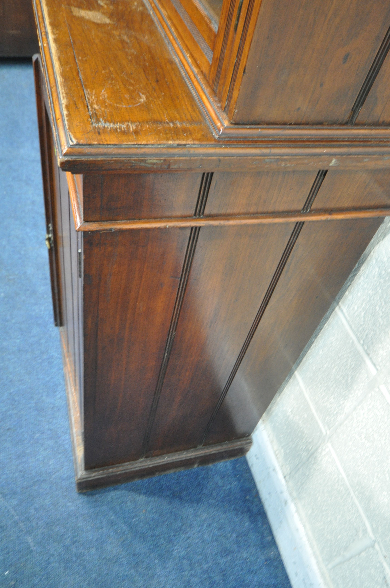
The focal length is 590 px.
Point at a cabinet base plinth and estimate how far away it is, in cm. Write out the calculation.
Pixel: (141, 464)
Endpoints: (72, 443), (245, 453)
Size in pixels = sqrt((245 - 72)**2 + (453 - 443)**2) = 173 px
True size ~ 45.0 cm
Depth = focal length * true size / size in pixels = 590 * 45.0 / 173 = 153.5 cm
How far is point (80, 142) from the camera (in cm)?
82.4
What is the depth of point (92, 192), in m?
0.88
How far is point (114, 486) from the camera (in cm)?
152.0
